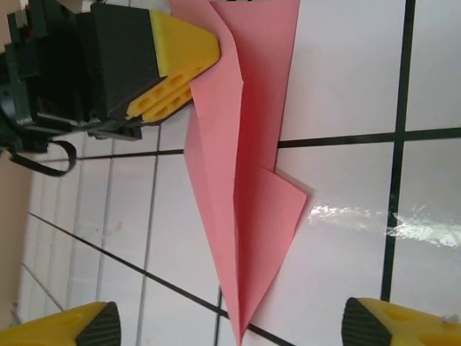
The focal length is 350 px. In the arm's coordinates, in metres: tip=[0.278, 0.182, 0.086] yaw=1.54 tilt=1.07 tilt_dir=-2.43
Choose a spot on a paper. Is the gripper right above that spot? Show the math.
Paper: at (251, 208)
Going straight down, the gripper lands at: (379, 300)
Gap right in the image ≈ -0.066 m
Gap up in the image ≈ 0.047 m
Image right, in the arm's axes = (cos(yaw), sin(yaw)) = (cos(1.54), sin(1.54)) = (0.031, 1.000)
Image up, in the arm's axes = (-sin(yaw), cos(yaw)) = (-1.000, 0.031)
Move = gap right × image right + gap up × image up = -0.066 × (0.031, 1.000) + 0.047 × (-1.000, 0.031) = (-0.049, -0.065) m
Goal = tip + move = (0.278, 0.182) + (-0.049, -0.065) = (0.229, 0.117) m
Distance to move = √((-0.049)² + (-0.065)²) = 0.081 m
Lined up (within 0.02 m)? 0.081 ≥ 0.02, so no
